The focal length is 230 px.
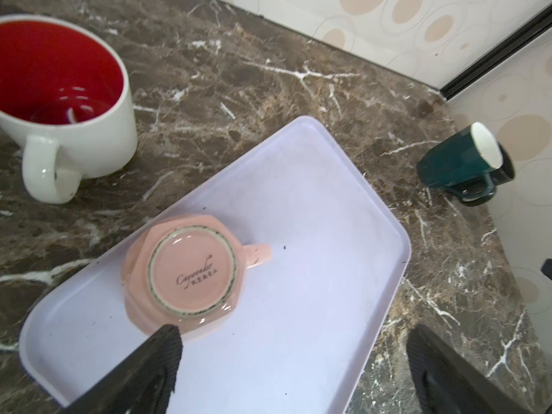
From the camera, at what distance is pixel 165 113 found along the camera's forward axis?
0.279 metres

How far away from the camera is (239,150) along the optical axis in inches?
11.92

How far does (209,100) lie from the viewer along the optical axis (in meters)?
0.307

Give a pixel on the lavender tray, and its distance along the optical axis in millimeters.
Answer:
[305,286], 279 millimeters

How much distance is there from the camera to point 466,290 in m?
0.405

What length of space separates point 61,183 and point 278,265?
0.206m

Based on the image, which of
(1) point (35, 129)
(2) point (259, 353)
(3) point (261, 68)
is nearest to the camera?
(1) point (35, 129)

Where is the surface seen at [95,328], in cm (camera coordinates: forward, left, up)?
(19.7, 14.3, -9.1)

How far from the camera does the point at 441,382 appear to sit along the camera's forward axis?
7.1 centimetres

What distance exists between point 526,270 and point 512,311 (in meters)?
0.152

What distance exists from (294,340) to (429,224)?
0.334 metres

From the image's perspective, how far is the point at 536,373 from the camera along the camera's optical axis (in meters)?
0.415

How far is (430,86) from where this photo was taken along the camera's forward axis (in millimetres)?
635

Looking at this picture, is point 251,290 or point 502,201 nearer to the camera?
point 251,290

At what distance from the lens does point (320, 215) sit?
1.048ft

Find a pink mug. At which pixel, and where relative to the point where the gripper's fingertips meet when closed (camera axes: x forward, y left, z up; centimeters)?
(183, 272), offset (3.7, 5.6, 1.8)

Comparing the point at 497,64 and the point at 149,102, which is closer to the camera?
the point at 149,102

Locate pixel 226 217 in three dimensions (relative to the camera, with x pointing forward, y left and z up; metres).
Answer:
(0.267, 0.054, -0.011)

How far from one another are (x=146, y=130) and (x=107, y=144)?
7.7 cm
